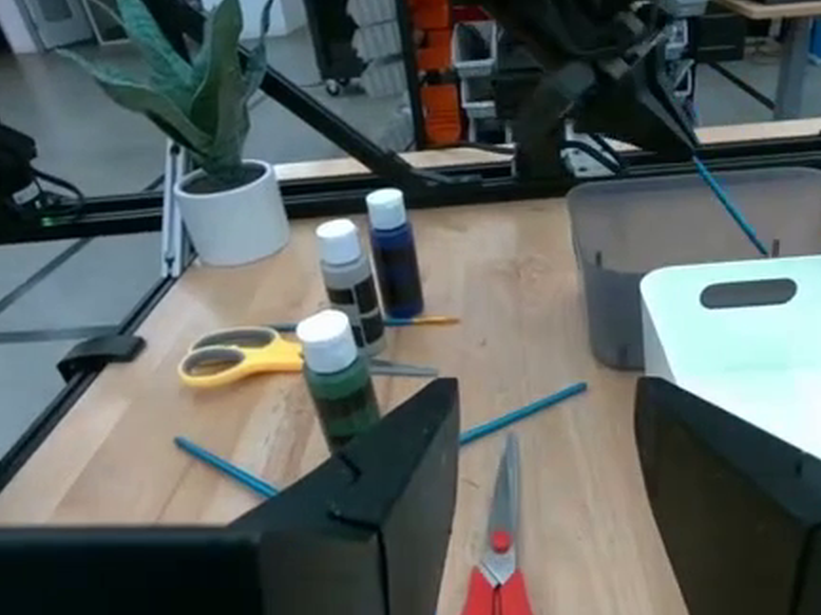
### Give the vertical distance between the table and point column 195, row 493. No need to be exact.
It's 0 inches up.

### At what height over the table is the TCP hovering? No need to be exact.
I'd estimate 8 inches.

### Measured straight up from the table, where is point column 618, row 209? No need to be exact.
Its height is 2 inches.

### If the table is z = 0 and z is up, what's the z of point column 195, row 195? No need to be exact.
It's 3 inches up.

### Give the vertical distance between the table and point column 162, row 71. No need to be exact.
It's 7 inches up.

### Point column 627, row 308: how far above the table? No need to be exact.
It's 2 inches up.

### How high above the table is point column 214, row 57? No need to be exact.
It's 7 inches up.

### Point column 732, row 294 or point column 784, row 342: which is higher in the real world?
It's point column 732, row 294.

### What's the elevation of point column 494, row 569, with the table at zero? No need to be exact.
It's 0 inches up.

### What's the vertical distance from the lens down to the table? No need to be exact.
The camera is at 11 inches.

